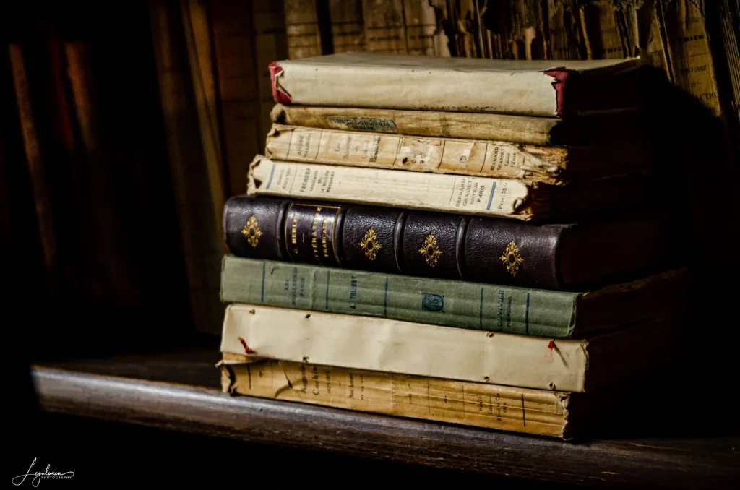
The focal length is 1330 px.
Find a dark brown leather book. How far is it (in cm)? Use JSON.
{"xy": [445, 243], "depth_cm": 65.2}
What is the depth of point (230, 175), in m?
0.839
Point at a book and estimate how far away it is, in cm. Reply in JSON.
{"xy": [450, 299], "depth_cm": 65.8}
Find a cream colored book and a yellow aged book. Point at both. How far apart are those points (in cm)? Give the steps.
Cream colored book: at (446, 348), depth: about 66.1 cm
Yellow aged book: at (454, 154), depth: about 65.9 cm
Gap in the image plane: about 9.6 cm
Depth gap = 66.1 - 65.9 = 0.2 cm
Total distance = sqrt(gap in the image plane^2 + depth gap^2) = sqrt(9.6^2 + 0.2^2) = 9.6 cm
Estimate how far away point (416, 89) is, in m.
0.664
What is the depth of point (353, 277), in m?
0.684
